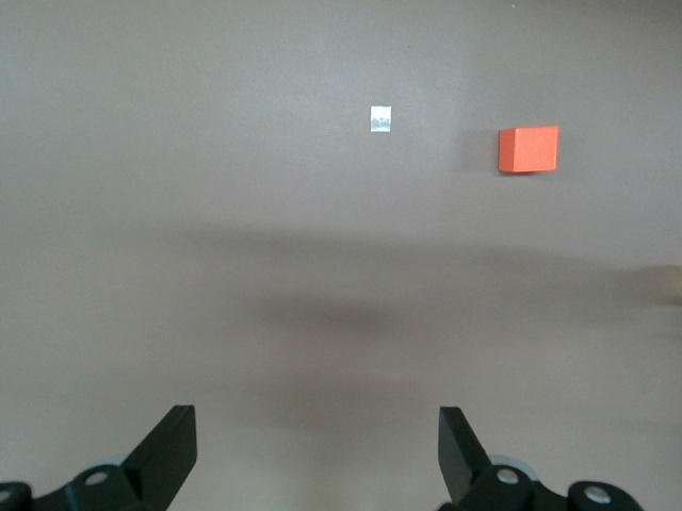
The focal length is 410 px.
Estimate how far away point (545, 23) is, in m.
0.473
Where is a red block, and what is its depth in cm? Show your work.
Location: (529, 148)
Opposite edges: (499, 149), (556, 149)
Span in pixels = 556 - 499 = 57 px
Actual span: about 6.2 cm
Distance = focal length * actual span / span in pixels = 410 * 6.2 / 57 = 44.6 cm
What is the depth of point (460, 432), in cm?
12.8
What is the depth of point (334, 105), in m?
0.493
